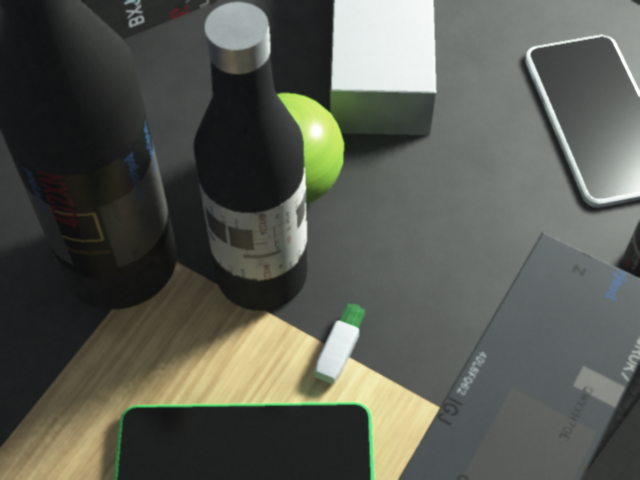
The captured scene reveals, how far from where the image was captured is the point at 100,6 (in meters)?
0.77

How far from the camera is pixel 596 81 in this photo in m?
0.78

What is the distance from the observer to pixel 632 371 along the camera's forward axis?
43.1 cm

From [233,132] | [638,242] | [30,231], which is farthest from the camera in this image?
[30,231]

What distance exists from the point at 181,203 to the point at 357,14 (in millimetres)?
182

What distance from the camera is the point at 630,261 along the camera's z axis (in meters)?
0.69

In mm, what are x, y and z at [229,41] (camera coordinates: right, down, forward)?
(-42, -92, 501)

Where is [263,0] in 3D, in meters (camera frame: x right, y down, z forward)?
(-0.044, -0.185, 0.832)

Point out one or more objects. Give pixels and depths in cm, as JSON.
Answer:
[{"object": "phone", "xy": [592, 115], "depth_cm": 76.2}]

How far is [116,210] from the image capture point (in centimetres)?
59.9

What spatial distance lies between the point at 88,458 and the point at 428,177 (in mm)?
293

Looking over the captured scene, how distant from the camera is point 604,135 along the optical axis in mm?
753

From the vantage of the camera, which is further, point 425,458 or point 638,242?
point 638,242

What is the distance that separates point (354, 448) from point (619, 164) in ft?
0.91

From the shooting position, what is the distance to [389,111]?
2.431ft

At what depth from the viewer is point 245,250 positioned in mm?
625

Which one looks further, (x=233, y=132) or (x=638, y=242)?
(x=638, y=242)

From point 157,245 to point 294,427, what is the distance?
138 mm
